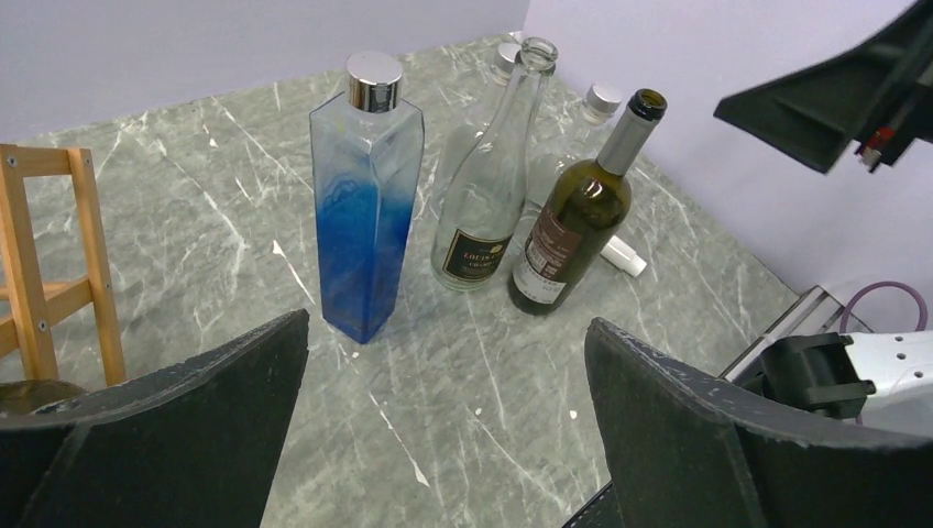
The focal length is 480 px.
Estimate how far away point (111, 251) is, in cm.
51.2
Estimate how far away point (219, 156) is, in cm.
61.4
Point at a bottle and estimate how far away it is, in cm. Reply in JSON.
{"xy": [368, 123], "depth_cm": 29.3}
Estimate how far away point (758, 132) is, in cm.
29.4
